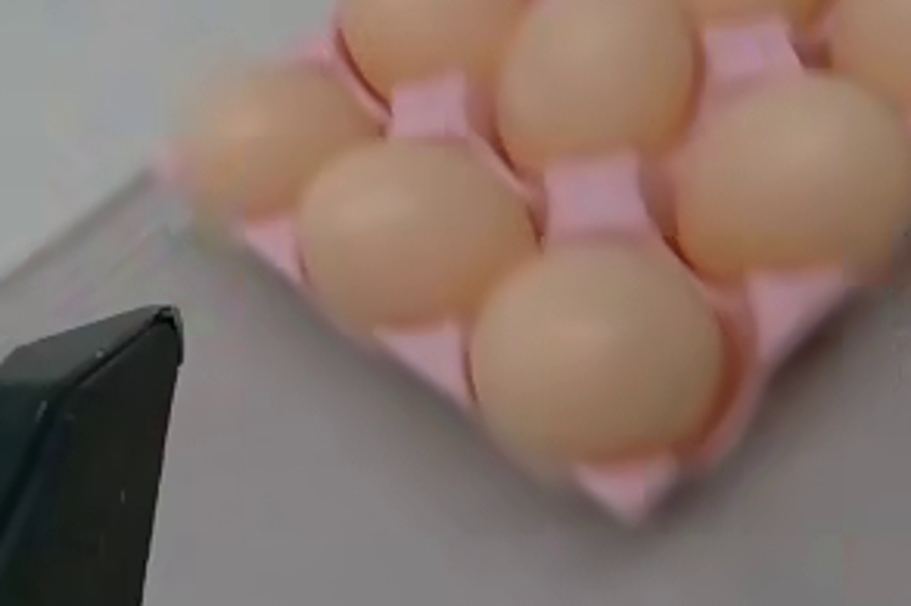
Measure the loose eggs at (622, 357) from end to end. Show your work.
True size ≈ 4.2 cm
Edge pixels: (468, 362), (729, 354)
Apparent size = √((729 − 468)² + (362 − 354)²) = 261 px
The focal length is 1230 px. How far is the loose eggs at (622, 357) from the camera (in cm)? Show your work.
Distance = focal length × true size / apparent size = 1230 × 4.2 / 261 = 19.8 cm
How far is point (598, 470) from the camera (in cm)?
19.1
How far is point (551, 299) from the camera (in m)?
0.198
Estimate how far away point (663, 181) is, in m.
0.224
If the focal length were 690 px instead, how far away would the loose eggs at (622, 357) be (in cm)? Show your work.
Distance = focal length × true size / apparent size = 690 × 4.2 / 261 = 11.1 cm
